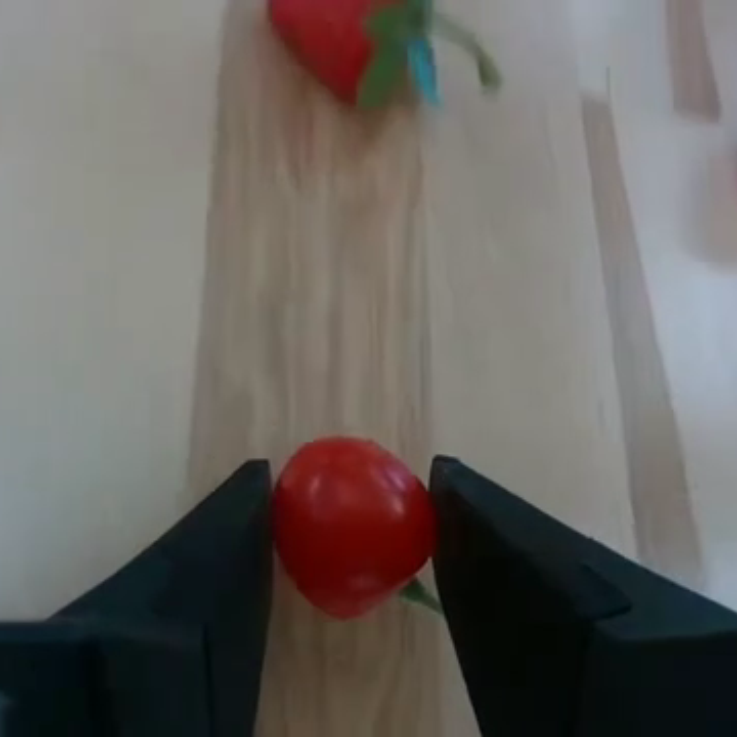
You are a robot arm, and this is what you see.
How much is the width of the red tomato at (x=351, y=500)?
~2.4 centimeters.
In this image, which is closer: the red toy strawberry at (x=355, y=39) or the red tomato at (x=351, y=500)?
The red tomato.
For the log: distance between the red toy strawberry at (x=355, y=39) and the red tomato at (x=351, y=500)?
~9.2 centimeters.
